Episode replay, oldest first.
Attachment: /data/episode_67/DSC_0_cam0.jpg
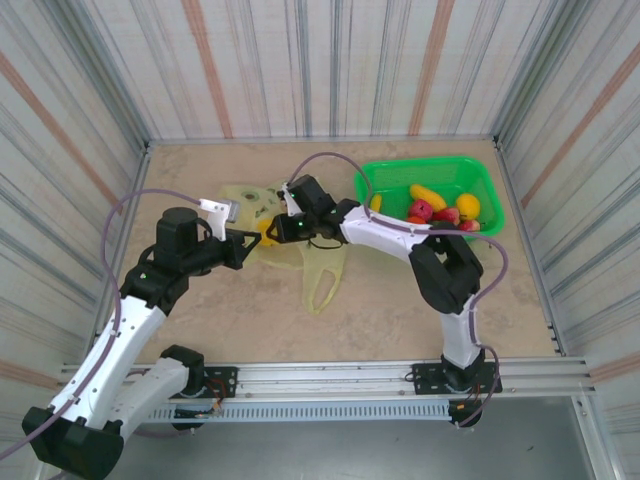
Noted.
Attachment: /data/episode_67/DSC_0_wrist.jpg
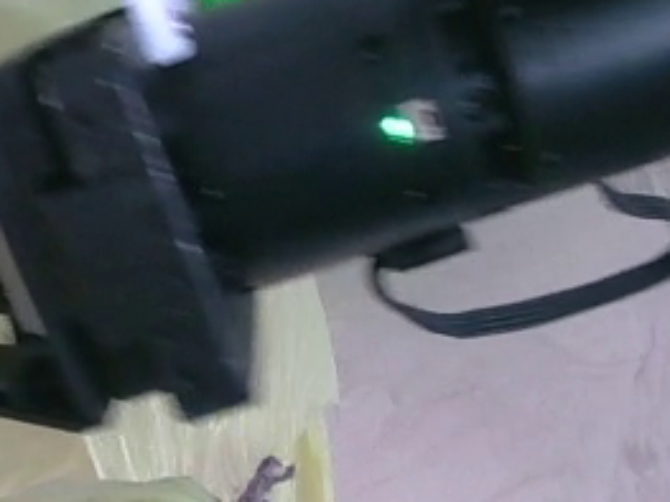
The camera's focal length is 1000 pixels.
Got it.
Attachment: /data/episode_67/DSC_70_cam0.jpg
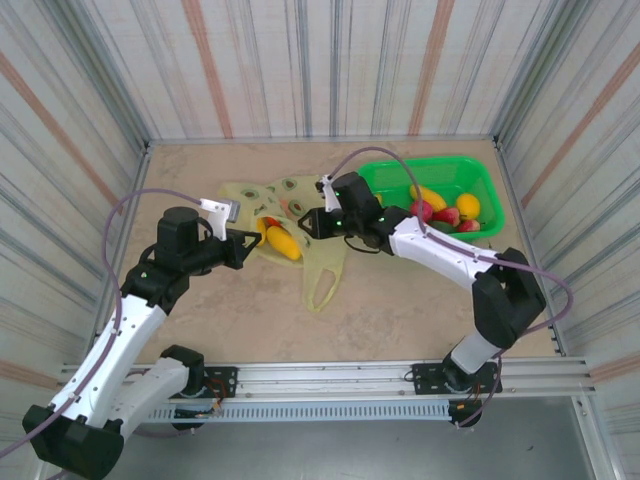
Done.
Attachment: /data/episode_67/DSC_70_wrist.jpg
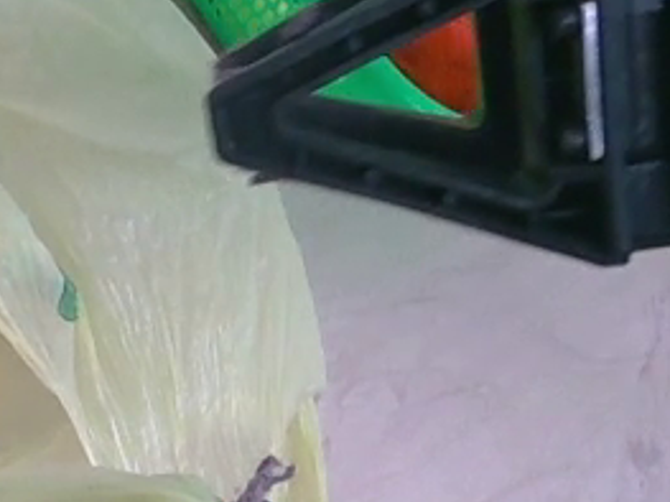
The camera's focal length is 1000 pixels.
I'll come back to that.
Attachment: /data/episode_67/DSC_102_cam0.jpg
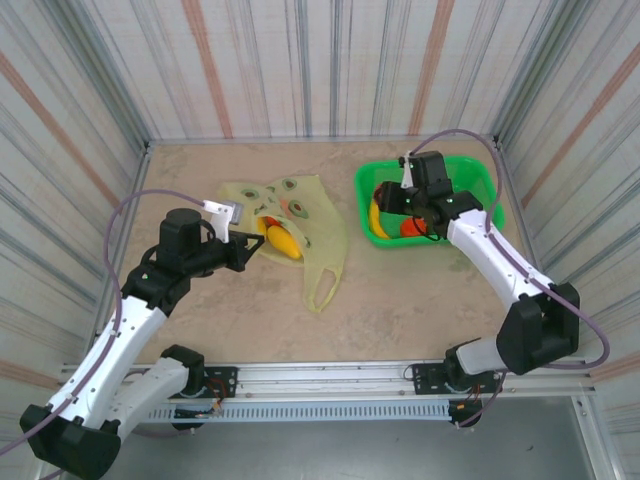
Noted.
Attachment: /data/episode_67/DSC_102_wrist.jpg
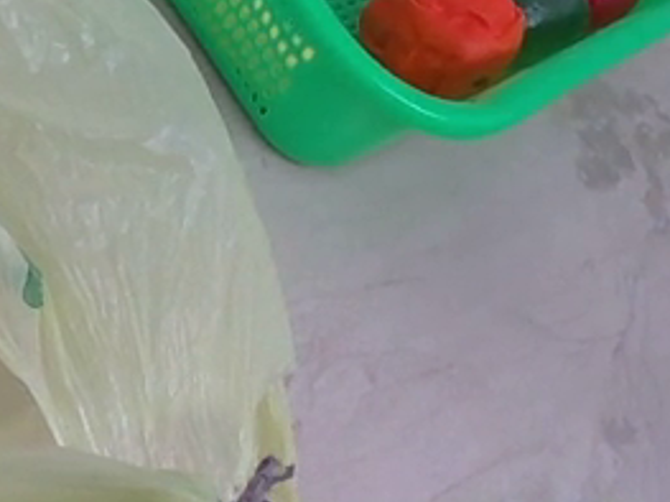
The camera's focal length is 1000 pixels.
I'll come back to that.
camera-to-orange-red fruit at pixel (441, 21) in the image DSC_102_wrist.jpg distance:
0.470 metres
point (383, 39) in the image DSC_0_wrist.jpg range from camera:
0.172 metres
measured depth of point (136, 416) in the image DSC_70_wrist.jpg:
0.296 metres
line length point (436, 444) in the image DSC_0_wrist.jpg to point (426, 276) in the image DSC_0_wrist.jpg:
0.083 metres
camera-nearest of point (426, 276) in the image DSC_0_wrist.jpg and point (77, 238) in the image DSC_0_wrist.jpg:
point (77, 238) in the image DSC_0_wrist.jpg
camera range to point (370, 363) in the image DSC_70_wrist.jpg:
0.434 metres
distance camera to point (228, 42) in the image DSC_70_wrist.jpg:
0.452 metres
